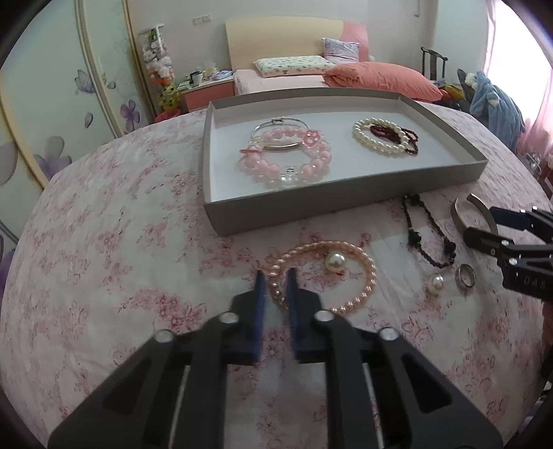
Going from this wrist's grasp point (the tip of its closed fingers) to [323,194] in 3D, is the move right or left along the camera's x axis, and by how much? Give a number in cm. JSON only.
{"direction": "right", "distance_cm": 3.2}

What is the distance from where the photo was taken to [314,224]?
0.501 ft

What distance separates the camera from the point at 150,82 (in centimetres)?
138.9

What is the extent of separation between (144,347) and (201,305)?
67 mm

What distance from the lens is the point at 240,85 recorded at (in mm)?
1354

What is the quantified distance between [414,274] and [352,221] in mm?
62

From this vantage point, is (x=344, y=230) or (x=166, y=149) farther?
(x=166, y=149)

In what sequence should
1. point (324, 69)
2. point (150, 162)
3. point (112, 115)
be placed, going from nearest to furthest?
point (150, 162) → point (112, 115) → point (324, 69)

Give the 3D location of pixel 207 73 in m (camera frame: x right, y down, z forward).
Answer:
(-0.625, -1.386, 1.499)

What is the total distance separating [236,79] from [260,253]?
1.854 meters

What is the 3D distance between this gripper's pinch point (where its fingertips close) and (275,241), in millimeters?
28

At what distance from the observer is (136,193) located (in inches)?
7.50

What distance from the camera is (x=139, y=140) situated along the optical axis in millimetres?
276

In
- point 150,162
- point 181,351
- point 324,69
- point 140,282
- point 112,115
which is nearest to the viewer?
point 181,351

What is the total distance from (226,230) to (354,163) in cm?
13.8

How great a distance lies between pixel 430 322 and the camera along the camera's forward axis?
10.0 centimetres

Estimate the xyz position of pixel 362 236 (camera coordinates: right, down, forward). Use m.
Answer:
(0.062, 0.008, 0.144)

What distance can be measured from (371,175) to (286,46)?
2154 millimetres

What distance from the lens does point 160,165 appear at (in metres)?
0.217

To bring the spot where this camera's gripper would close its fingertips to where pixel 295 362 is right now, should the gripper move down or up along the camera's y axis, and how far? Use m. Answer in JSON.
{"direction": "down", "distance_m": 0.039}

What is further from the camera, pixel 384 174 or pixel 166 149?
pixel 166 149

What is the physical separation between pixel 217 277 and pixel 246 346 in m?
0.072

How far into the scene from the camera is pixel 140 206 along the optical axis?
0.177 metres

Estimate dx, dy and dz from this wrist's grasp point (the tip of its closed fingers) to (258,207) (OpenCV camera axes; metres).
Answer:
(-0.011, -0.046, 0.003)

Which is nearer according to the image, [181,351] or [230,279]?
[181,351]

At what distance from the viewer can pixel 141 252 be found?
5.71 inches

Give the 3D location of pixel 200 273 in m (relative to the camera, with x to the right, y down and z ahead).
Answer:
(-0.050, 0.032, 0.133)
